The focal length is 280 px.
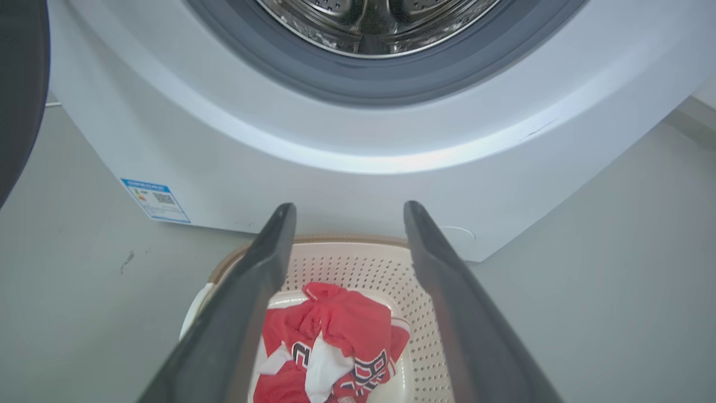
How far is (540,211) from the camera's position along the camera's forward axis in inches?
14.82

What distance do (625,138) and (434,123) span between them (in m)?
0.194

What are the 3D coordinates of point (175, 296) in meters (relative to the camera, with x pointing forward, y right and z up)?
(0.440, -0.293, -0.168)

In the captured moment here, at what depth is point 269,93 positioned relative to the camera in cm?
28.2

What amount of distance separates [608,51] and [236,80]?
1.112ft

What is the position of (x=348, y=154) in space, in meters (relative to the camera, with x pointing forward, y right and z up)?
(0.337, -0.008, 0.048)

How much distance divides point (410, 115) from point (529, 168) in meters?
0.152

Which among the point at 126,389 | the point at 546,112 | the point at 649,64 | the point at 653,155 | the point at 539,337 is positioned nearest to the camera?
the point at 649,64

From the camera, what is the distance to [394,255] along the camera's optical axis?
1.299ft

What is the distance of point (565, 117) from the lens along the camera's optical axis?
256mm

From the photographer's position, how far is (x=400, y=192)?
0.360 metres

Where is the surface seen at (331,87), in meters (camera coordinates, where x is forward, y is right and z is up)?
(0.271, -0.023, 0.106)

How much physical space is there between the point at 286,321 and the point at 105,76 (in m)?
0.347

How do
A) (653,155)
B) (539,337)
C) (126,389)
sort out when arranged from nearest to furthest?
(126,389) < (539,337) < (653,155)

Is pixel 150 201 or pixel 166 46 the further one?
pixel 150 201

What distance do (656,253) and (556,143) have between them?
69.5cm

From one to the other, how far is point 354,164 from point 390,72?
0.367ft

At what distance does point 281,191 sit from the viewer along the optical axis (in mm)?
380

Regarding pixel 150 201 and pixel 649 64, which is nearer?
pixel 649 64

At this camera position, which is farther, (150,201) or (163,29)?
(150,201)

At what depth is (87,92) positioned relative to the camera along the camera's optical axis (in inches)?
10.61

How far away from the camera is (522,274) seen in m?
0.557

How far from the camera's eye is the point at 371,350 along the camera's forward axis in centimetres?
29.6
